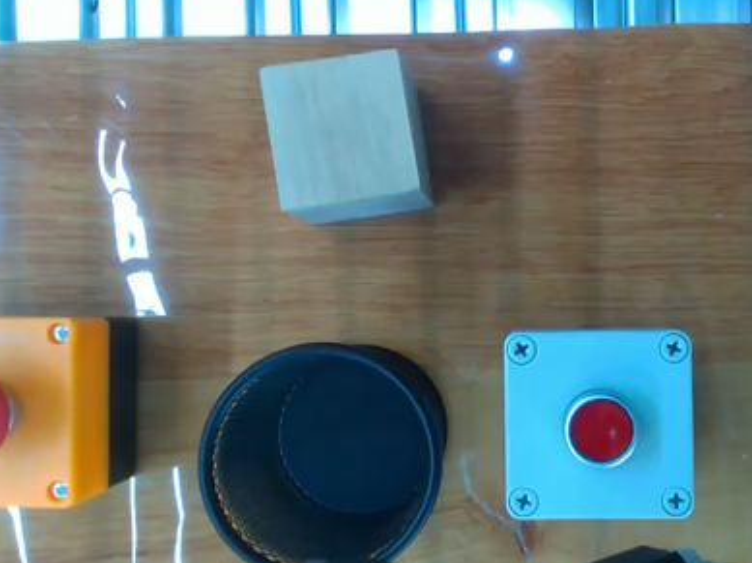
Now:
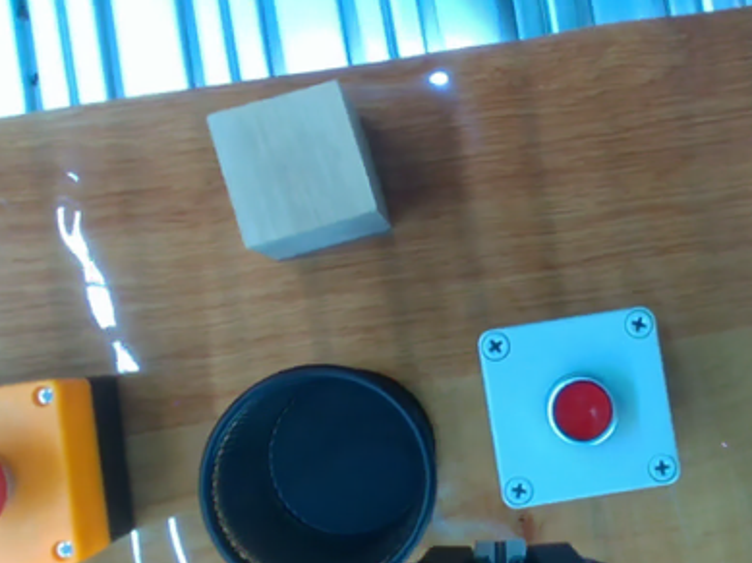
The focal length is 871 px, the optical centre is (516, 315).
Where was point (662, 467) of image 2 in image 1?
[676, 500]
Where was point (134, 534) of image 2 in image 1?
[132, 482]
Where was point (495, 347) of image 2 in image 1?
[521, 350]
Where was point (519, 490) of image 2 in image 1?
[523, 501]
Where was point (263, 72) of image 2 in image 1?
[325, 28]
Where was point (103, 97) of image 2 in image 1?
[160, 33]
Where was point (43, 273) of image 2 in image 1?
[79, 205]
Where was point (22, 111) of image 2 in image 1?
[77, 36]
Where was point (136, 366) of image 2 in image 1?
[162, 311]
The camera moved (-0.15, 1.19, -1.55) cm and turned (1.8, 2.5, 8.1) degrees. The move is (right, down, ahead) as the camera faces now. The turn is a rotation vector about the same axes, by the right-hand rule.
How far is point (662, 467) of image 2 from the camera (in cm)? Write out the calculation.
Same point in image 1: (676, 500)
Lens distortion: small
Without the rotation = (676, 500) rotated by (-1.8, -2.5, -8.1) degrees = (664, 505)
Disparity in y = 505 - 467 = 38 px
Pixels from centre = 505 - 315 = 190 px
Depth = (focal length · move down - pixels from centre · move ahead) / disparity = (871 · 1.19 - 190 · (-1.55)) / 38 = (1036.49 - (-294.5)) / 38 = 1330.99 / 38 = 35.0 cm
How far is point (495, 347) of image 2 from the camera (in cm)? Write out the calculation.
Same point in image 1: (521, 350)
Lens distortion: small
Without the rotation = (521, 350) rotated by (-1.8, -2.5, -8.1) degrees = (490, 379)
Disparity in y = 379 - 347 = 32 px
Pixels from centre = 379 - 315 = 64 px
Depth = (focal length · move down - pixels from centre · move ahead) / disparity = (871 · 1.19 - 64 · (-1.55)) / 32 = (1036.49 - (-99.2)) / 32 = 1135.69 / 32 = 35.5 cm
